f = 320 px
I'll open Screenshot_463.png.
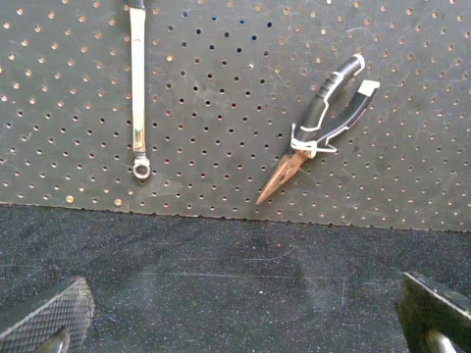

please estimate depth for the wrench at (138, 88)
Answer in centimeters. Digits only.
30.9
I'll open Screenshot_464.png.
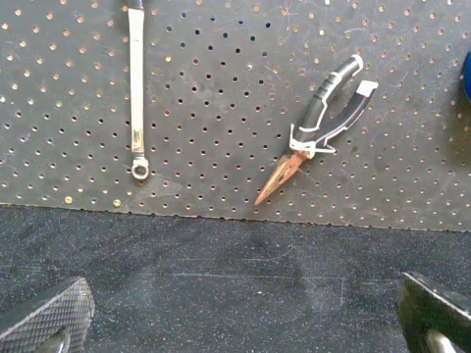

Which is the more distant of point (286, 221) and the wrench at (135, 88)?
point (286, 221)
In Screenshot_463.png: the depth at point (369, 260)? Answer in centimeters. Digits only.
34.6
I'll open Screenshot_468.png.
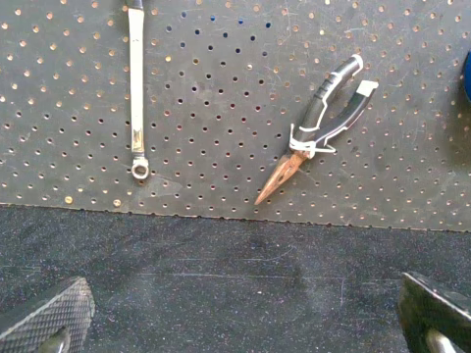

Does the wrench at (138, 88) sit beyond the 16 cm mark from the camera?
Yes.
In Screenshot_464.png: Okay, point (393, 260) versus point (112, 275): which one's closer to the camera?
point (112, 275)
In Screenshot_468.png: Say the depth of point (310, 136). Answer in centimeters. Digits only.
32.8
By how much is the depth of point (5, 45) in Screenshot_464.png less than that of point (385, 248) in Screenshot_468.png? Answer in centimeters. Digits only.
7.8
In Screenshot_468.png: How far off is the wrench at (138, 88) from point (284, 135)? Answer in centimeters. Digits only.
15.6
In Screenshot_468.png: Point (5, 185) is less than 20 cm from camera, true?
No.
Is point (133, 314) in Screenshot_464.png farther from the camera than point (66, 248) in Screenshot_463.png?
No.
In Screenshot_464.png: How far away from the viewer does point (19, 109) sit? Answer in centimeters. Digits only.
31.1
